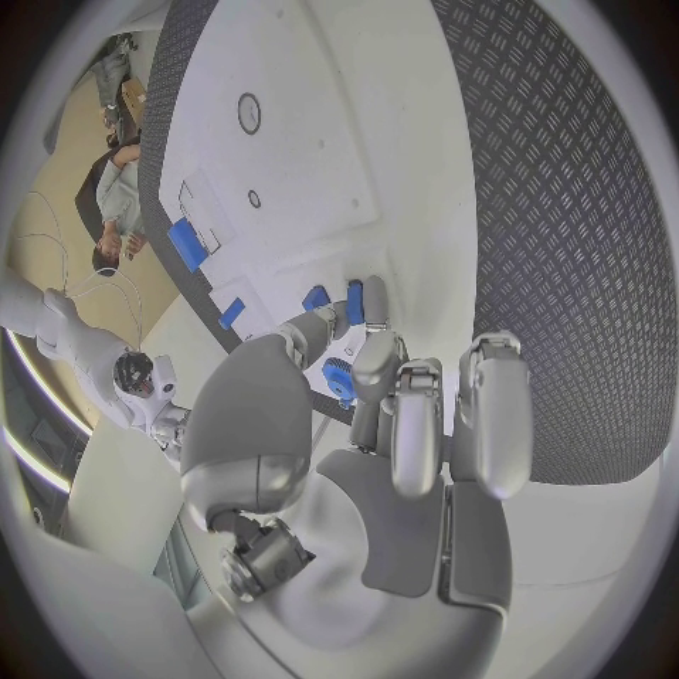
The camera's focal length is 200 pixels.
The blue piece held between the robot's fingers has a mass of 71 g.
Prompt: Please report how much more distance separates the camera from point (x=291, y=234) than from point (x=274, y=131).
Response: Approximately 4.7 cm.

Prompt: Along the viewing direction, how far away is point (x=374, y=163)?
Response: Approximately 8.1 cm.

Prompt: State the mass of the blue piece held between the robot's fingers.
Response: The held blue piece has a mass of 71 g.

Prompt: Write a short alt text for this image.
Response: Wrist view of a robotic hand gripping a small blue piece over a white work surface.

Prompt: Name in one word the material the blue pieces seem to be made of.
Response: Plastic

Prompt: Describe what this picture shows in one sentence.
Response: A grey robotic hand holds a small blue piece above a white surface with other blue pieces on it, while a person and another robot arm are visible at the left.

